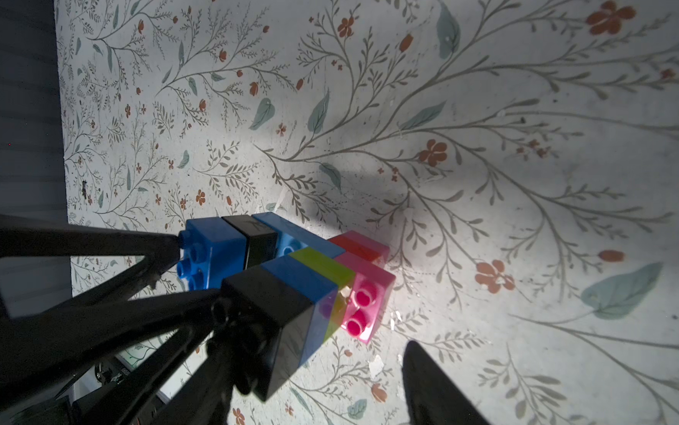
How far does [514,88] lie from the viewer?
0.144 m

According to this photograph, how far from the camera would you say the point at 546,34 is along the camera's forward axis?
5.35 inches

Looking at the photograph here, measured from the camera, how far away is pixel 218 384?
78 mm

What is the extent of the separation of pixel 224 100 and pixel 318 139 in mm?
120

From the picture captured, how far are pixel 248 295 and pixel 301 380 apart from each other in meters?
0.183

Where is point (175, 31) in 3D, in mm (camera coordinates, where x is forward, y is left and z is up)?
(277, 186, 192)

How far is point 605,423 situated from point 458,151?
0.147 m

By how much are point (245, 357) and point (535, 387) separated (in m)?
0.161

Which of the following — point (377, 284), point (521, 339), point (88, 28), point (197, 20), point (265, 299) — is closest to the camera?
point (265, 299)

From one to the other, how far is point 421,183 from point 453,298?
7.0 centimetres

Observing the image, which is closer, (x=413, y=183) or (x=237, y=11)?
(x=413, y=183)

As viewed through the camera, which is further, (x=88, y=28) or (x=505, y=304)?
(x=88, y=28)

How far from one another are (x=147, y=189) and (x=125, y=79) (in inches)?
5.87

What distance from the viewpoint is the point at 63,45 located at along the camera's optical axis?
435 mm

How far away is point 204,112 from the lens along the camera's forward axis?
265mm

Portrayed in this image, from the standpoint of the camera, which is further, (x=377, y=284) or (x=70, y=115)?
(x=70, y=115)

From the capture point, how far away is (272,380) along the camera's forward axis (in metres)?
0.087

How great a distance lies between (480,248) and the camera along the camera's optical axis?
0.158m

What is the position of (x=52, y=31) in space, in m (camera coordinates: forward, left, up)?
(0.450, 0.552, 0.324)

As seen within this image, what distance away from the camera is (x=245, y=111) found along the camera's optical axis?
0.237m

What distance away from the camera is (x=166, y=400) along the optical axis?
34.4 cm

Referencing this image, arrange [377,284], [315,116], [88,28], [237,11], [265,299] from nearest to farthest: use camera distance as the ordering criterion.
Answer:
[265,299] < [377,284] < [315,116] < [237,11] < [88,28]

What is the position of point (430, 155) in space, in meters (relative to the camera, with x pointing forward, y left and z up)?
(0.166, -0.057, 0.034)
